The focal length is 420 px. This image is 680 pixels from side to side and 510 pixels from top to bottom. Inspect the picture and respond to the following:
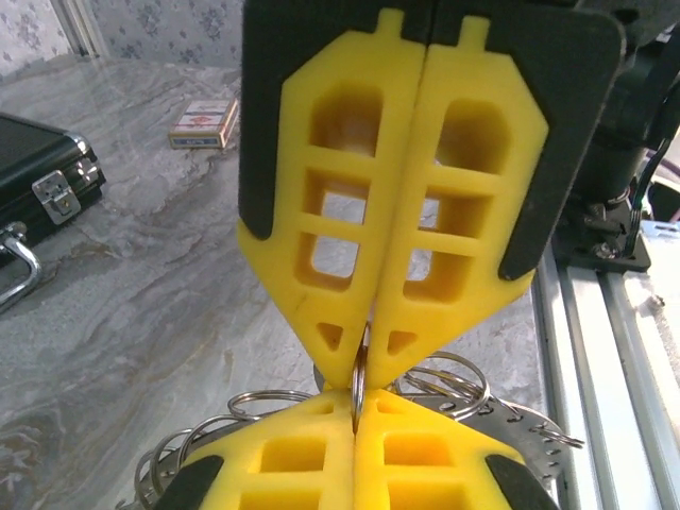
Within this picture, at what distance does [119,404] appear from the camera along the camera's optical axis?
0.250 m

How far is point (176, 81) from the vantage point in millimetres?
591

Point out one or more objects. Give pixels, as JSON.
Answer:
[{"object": "flat grey holed band", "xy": [531, 424]}]

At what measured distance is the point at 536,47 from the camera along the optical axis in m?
0.058

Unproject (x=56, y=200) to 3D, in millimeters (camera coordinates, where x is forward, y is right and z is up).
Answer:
(341, -238, 46)

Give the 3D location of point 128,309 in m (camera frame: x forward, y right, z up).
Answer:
(0.301, -0.158, -0.039)

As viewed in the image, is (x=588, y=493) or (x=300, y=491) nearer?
(x=300, y=491)

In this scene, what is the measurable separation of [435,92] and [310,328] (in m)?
0.046

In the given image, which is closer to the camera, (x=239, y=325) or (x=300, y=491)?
(x=300, y=491)

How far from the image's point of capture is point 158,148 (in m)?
0.459

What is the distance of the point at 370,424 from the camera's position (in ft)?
0.239

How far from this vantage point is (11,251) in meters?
0.312

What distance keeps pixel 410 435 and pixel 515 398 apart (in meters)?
0.211

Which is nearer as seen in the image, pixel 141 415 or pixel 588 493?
pixel 588 493

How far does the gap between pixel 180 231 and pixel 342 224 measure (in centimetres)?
32.5

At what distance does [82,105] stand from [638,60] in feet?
1.973

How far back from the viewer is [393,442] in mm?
71

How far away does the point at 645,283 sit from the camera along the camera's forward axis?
0.317 metres
